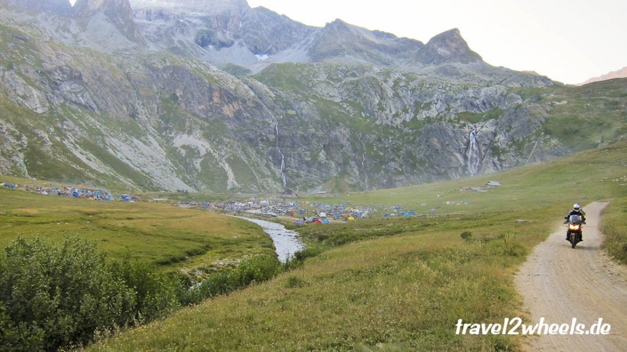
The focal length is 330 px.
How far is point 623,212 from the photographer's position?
41062 millimetres

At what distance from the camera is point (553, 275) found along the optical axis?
17.3m

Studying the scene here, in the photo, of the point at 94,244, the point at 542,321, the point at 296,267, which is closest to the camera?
the point at 542,321

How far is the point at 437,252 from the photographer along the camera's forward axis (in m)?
26.4

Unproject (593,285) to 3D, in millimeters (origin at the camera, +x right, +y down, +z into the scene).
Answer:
(12872, 5036, 15156)

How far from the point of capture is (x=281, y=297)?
20.4m

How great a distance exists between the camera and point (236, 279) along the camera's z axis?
3047 centimetres

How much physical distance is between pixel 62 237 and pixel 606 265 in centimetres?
7081

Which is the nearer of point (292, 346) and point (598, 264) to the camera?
point (292, 346)

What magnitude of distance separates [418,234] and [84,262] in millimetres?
48130

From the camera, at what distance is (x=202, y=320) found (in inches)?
693

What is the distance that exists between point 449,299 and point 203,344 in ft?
35.5

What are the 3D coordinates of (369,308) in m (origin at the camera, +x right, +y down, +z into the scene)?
(2.61, 6.18, 15.34)

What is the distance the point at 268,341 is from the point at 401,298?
6356 millimetres

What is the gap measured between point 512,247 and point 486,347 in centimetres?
1709

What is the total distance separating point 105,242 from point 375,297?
188 feet

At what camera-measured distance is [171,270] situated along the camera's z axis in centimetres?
4716

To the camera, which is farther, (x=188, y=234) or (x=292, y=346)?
(x=188, y=234)

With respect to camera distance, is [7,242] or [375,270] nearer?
[375,270]

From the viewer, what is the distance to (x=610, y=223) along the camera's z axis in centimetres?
3203

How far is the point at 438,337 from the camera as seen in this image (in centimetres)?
1131

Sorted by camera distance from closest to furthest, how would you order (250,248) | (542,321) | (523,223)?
(542,321) < (523,223) < (250,248)

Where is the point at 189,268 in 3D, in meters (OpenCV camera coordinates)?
(-18.90, 14.09, 50.28)
